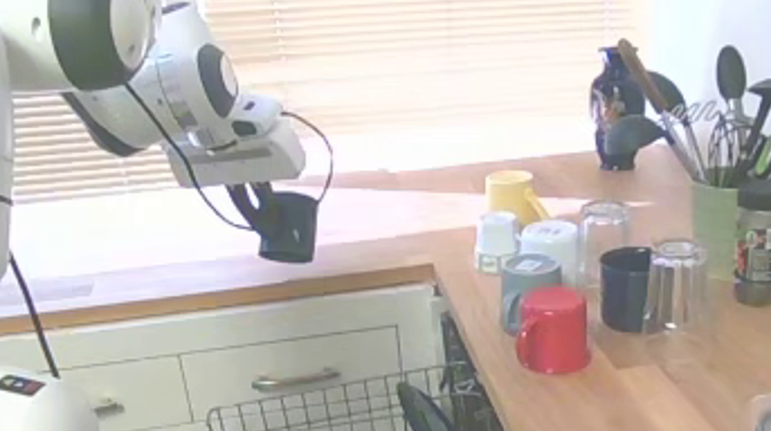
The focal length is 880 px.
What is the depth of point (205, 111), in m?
1.05
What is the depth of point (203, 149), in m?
1.21
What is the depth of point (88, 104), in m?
0.96
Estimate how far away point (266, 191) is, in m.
1.26
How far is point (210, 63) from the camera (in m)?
1.04
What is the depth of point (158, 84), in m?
1.03
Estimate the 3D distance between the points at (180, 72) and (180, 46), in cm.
4.4
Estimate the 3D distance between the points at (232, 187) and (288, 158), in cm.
12.3
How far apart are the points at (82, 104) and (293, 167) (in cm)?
30.3
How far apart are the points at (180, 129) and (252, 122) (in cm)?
11.2
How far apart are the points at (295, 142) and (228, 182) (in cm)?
12.7
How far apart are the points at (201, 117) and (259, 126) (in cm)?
10.5
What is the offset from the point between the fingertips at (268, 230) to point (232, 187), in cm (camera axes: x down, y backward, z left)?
-5.7, 5.6, 3.9
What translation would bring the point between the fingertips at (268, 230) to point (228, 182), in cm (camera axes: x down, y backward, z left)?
-6.3, 5.9, 4.4
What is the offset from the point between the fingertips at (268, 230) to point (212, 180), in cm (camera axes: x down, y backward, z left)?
-6.5, 6.5, 6.5
